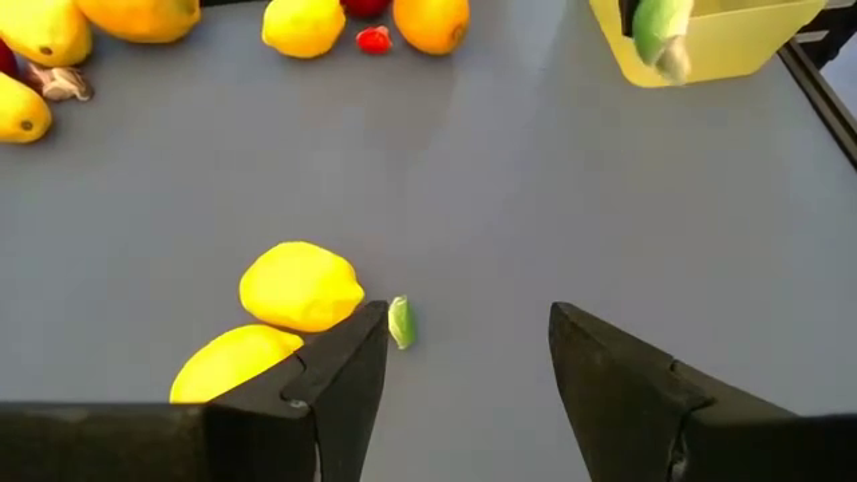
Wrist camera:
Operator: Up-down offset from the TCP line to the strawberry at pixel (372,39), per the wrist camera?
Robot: Up 9.5 centimeters
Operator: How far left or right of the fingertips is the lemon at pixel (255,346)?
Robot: Left 10.1 centimeters
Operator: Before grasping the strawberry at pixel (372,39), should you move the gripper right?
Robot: No
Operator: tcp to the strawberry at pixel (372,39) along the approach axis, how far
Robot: About 30.3 centimeters
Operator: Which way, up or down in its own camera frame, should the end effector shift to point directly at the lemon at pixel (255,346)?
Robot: Down
